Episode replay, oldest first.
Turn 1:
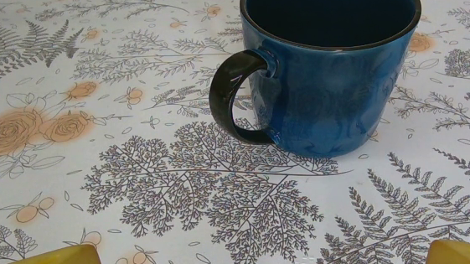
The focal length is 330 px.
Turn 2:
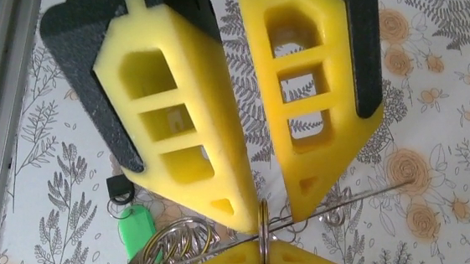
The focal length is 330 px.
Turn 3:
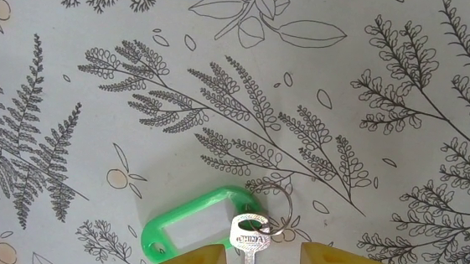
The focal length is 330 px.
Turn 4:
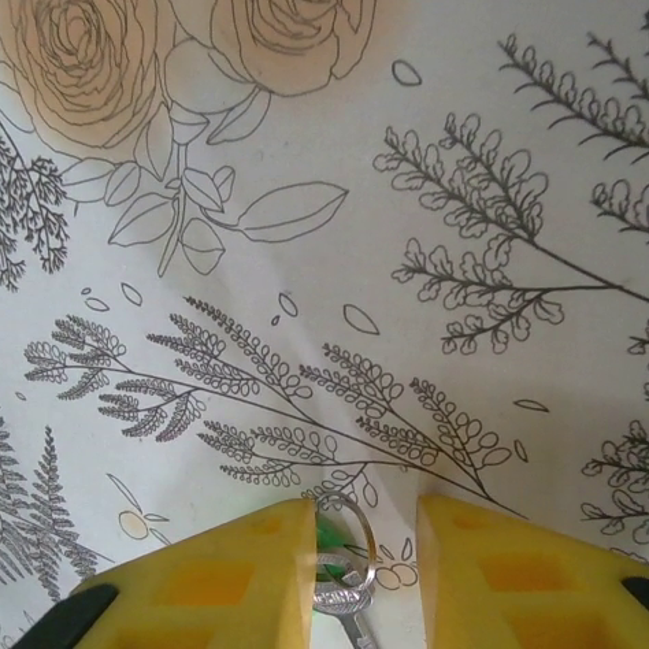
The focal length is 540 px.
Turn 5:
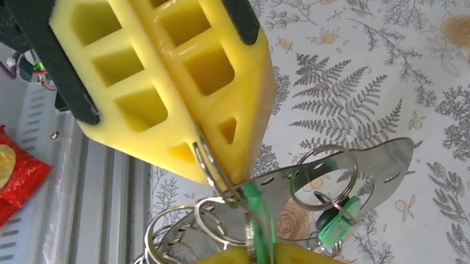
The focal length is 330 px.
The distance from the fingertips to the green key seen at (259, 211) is 2 centimeters.
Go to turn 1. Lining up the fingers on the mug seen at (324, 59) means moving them 3 centimeters right and 4 centimeters up.
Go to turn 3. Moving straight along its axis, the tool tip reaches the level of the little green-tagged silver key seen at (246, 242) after 2 centimeters.
